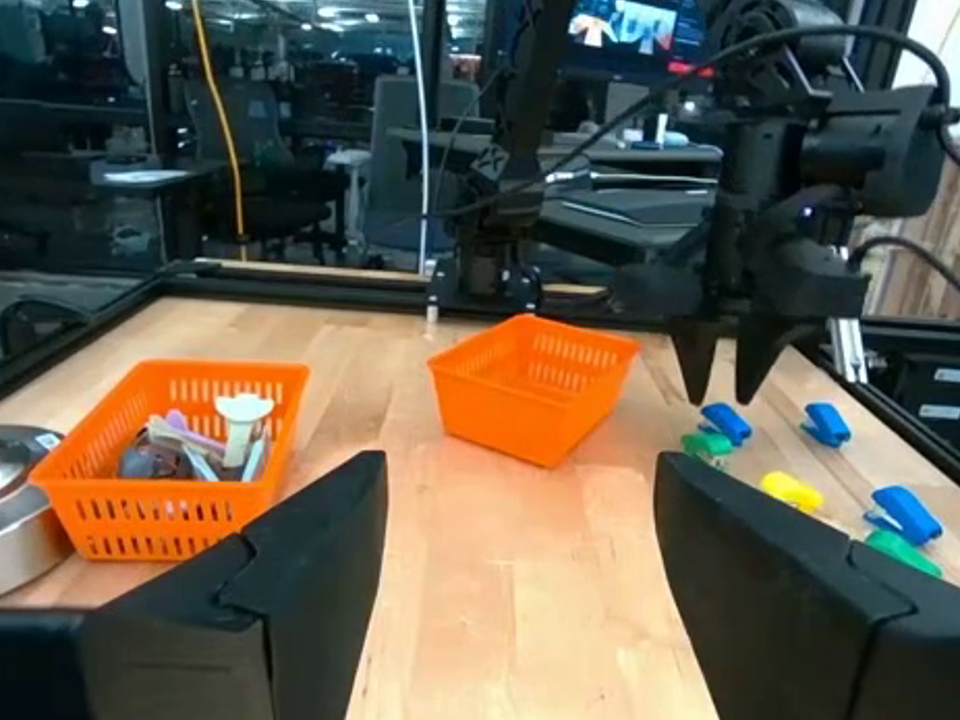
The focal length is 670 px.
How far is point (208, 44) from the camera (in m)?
3.02
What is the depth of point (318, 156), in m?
3.12
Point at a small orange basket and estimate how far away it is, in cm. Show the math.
Location: (133, 519)
Opposite edges: (47, 456), (285, 465)
Size in pixels = √((285 - 47)² + (465 - 456)²) = 238 px
True size ≈ 11.9 cm
Depth = focal length · true size / size in pixels = 670 · 11.9 / 238 = 33.5 cm
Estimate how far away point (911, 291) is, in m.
3.36
